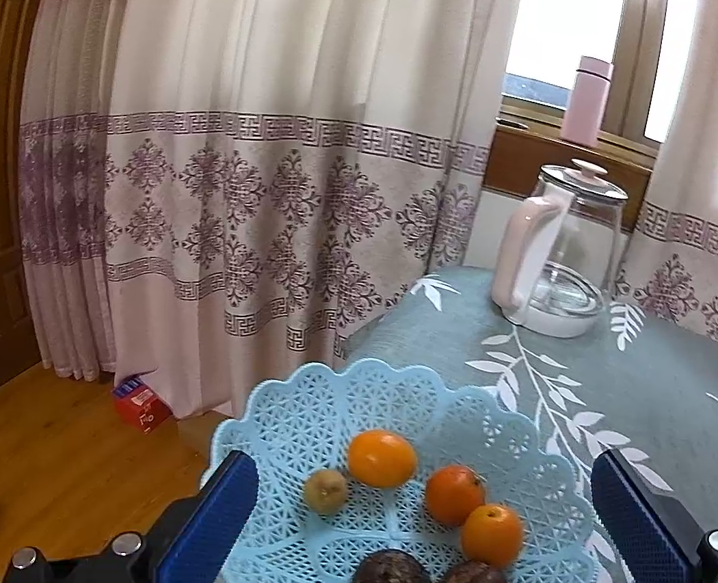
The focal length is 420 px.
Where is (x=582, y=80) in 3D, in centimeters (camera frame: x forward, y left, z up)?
(56.1, -34.9, 36.1)

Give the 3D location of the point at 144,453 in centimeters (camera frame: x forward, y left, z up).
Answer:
(107.4, 65.7, -45.4)

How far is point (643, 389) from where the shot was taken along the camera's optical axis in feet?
1.238

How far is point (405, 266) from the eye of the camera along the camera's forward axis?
2.352ft

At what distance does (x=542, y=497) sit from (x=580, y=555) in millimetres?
54

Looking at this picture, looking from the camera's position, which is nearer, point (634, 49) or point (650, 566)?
point (650, 566)

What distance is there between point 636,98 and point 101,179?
136.1cm

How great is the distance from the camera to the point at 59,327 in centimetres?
118.9

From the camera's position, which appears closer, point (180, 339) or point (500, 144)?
point (500, 144)

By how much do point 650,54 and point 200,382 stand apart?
1.316m

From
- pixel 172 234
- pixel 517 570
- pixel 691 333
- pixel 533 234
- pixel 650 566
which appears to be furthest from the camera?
pixel 172 234

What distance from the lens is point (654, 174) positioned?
19.66 inches

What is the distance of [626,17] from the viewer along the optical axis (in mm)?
573

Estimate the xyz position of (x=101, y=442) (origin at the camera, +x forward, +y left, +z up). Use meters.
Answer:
(1.075, 0.823, -0.432)

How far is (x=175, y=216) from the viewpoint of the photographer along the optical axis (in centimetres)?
91.8

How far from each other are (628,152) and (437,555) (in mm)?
721

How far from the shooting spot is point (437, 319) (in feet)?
1.475

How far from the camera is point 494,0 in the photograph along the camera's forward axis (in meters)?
0.540

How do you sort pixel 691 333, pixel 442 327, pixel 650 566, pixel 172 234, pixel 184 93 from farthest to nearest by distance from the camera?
pixel 172 234 → pixel 184 93 → pixel 691 333 → pixel 442 327 → pixel 650 566

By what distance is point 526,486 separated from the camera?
0.238m

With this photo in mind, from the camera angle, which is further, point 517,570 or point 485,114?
point 485,114

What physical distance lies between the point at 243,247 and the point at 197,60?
0.442 metres

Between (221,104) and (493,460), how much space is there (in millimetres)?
876
